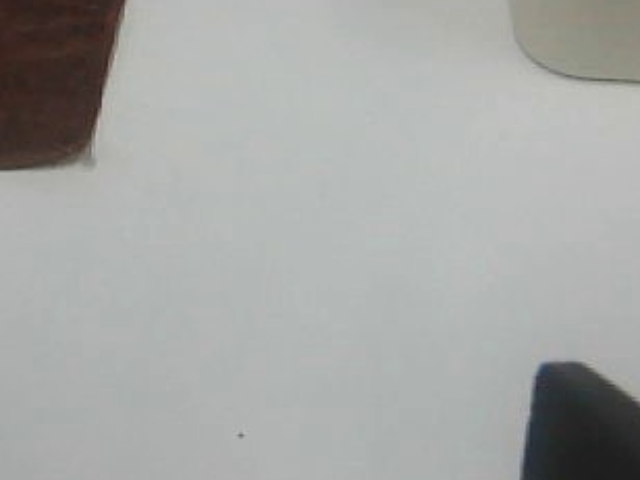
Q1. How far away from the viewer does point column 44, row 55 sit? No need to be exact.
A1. Roughly 0.46 m

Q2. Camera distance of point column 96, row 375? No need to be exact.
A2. Roughly 0.38 m

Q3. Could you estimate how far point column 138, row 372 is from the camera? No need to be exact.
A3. Roughly 0.38 m

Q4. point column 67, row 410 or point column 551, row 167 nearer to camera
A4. Point column 67, row 410

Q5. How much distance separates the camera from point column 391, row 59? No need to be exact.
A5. Roughly 0.47 m

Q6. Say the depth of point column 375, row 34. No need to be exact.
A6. Roughly 0.48 m

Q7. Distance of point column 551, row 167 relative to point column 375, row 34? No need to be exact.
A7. Roughly 0.10 m

